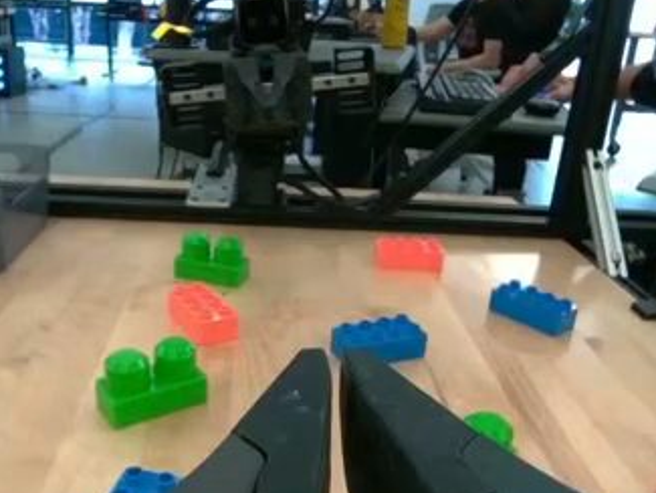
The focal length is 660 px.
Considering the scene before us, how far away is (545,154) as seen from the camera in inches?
46.52

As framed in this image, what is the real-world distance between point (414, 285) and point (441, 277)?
0.120 feet

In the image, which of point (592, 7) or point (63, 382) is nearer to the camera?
point (63, 382)

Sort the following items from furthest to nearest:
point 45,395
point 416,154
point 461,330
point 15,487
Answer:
point 416,154 → point 461,330 → point 45,395 → point 15,487

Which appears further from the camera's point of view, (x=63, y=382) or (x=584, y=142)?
(x=584, y=142)

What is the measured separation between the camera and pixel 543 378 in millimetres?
480

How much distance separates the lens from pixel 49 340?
18.43 inches

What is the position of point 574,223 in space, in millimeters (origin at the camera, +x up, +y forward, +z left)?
(26, 796, -288)

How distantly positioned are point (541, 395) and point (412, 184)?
0.36 m

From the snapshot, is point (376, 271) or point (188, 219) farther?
point (188, 219)

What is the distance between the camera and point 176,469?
0.35 meters

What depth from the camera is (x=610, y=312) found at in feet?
2.00

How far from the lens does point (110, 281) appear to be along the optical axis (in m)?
0.57

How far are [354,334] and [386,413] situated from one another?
401mm

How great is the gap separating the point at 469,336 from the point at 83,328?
1.000ft

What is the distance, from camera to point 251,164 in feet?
2.44

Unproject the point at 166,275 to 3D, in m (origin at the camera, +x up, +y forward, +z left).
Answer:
(-0.027, 0.595, 0.150)

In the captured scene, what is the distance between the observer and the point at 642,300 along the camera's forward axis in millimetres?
641

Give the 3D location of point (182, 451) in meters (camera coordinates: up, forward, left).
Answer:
(-0.117, 0.363, 0.083)

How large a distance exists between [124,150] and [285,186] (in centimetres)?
306.4

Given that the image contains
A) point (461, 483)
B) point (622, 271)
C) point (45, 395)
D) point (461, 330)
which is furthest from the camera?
point (622, 271)

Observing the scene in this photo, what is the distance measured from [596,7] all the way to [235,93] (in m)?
0.43

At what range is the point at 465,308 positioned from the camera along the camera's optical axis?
0.59 metres
